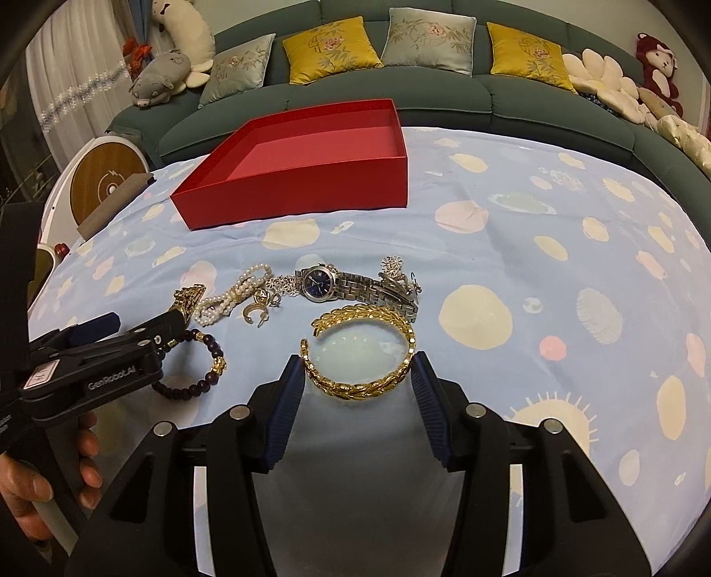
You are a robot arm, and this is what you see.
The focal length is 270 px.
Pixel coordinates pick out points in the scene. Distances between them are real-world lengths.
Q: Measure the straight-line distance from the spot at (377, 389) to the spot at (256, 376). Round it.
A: About 3 inches
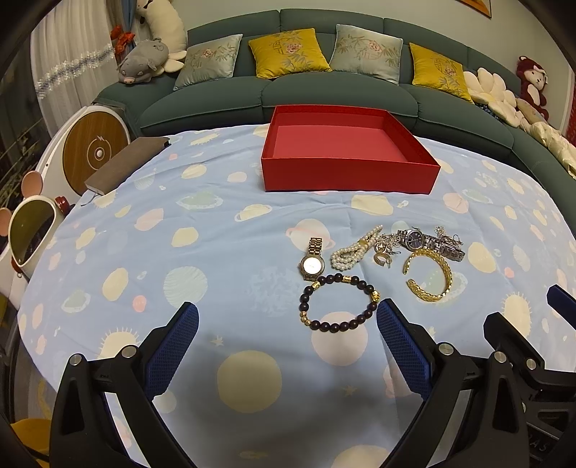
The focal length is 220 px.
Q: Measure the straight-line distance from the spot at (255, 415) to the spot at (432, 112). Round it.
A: About 45 inches
